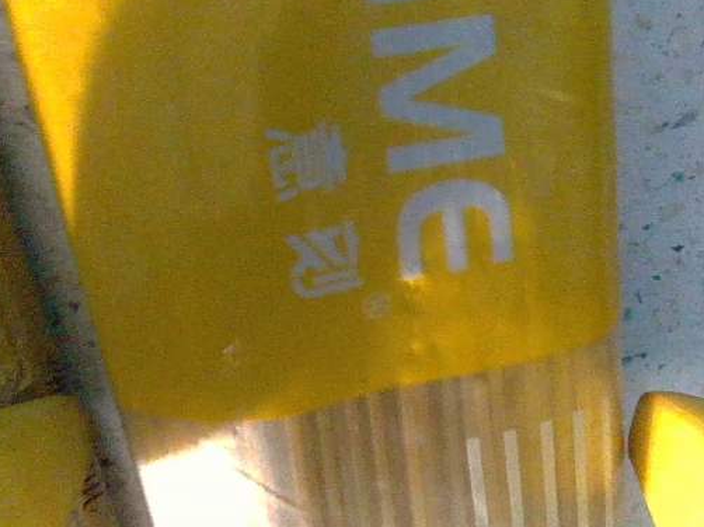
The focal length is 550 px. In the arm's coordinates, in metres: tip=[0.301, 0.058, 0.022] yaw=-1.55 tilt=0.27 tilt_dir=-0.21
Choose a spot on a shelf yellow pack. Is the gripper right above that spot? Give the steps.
Shelf yellow pack: at (321, 93)
Where the gripper would land: (358, 422)
Offset right in the image ≈ -0.005 m
Offset up in the image ≈ 0.054 m
Image right, in the arm's axes = (cos(yaw), sin(yaw)) = (cos(-1.55), sin(-1.55)) = (0.021, -1.000)
Image up, in the arm's axes = (-sin(yaw), cos(yaw)) = (1.000, 0.021)
Move = offset right × image right + offset up × image up = -0.005 × (0.021, -1.000) + 0.054 × (1.000, 0.021) = (0.054, 0.006) m
New position = tip + move = (0.301, 0.058) + (0.054, 0.006) = (0.355, 0.064) m
Distance to move = √(0.054² + 0.006²) = 0.054 m
Lined up (within 0.02 m)? 0.054 ≥ 0.02, so no
